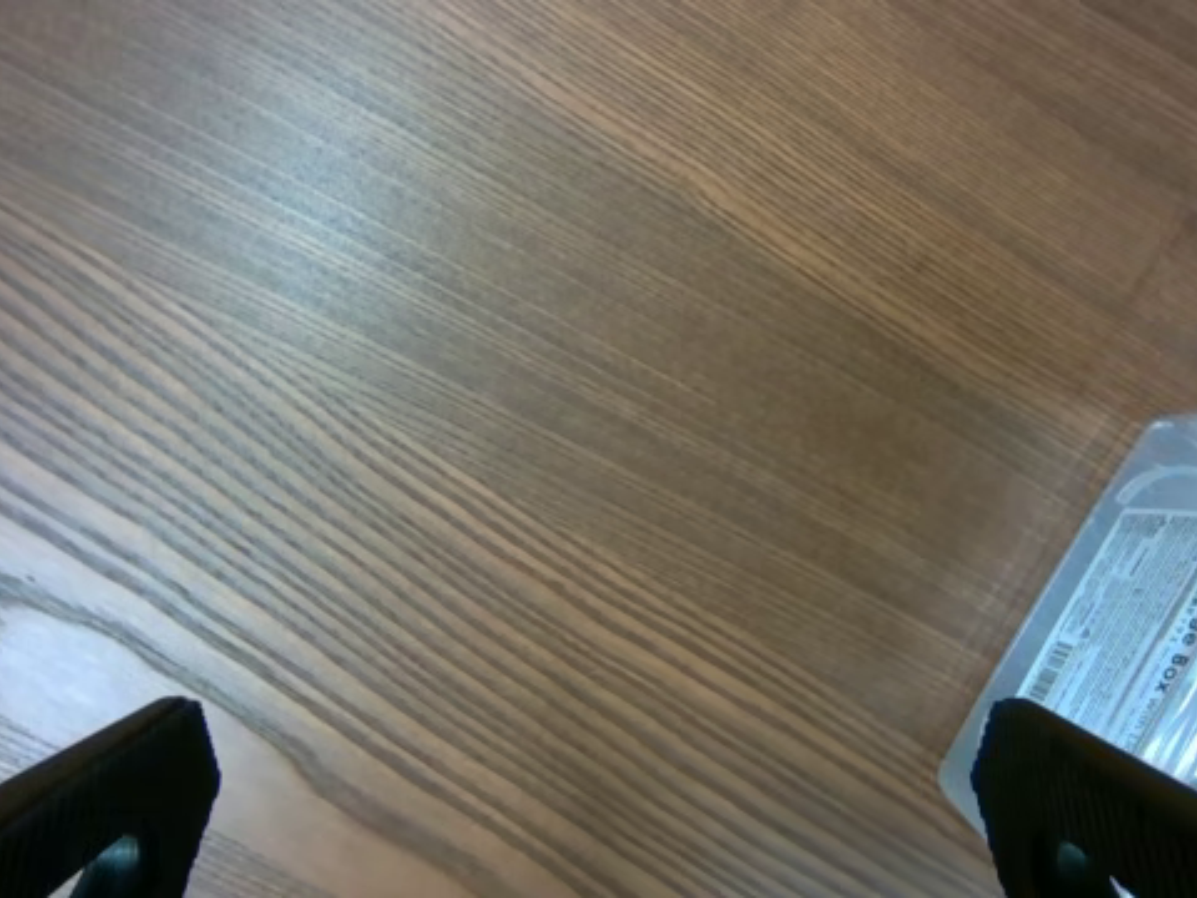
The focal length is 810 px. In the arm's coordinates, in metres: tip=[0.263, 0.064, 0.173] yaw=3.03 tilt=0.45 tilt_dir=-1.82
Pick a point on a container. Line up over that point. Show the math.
Container: pixel (1180, 644)
Where the gripper would land: (563, 543)
Offset right in the image ≈ 0.168 m
Offset up in the image ≈ -0.018 m
Image right, in the arm's axes = (cos(yaw), sin(yaw)) = (cos(3.03), sin(3.03)) = (-0.994, 0.111)
Image up, in the arm's axes = (-sin(yaw), cos(yaw)) = (-0.111, -0.994)
Move = offset right × image right + offset up × image up = 0.168 × (-0.994, 0.111) + (-0.018) × (-0.111, -0.994) = (-0.165, 0.037) m
Target = tip + move = (0.263, 0.064) + (-0.165, 0.037) = (0.098, 0.101) m
Distance to move = √((-0.165)² + 0.037²) = 0.169 m
Lined up already (within 0.02 m)? 0.169 ≥ 0.02, so no
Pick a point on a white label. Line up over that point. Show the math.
White label: pixel (1108, 672)
Where the gripper would land: (563, 543)
Offset right in the image ≈ 0.161 m
Offset up in the image ≈ -0.031 m
Image right, in the arm's axes = (cos(yaw), sin(yaw)) = (cos(3.03), sin(3.03)) = (-0.994, 0.111)
Image up, in the arm's axes = (-sin(yaw), cos(yaw)) = (-0.111, -0.994)
Move = offset right × image right + offset up × image up = 0.161 × (-0.994, 0.111) + (-0.031) × (-0.111, -0.994) = (-0.157, 0.049) m
Target = tip + move = (0.263, 0.064) + (-0.157, 0.049) = (0.106, 0.113) m
Distance to move = √((-0.157)² + 0.049²) = 0.164 m
Lined up already (within 0.02 m)? 0.164 ≥ 0.02, so no
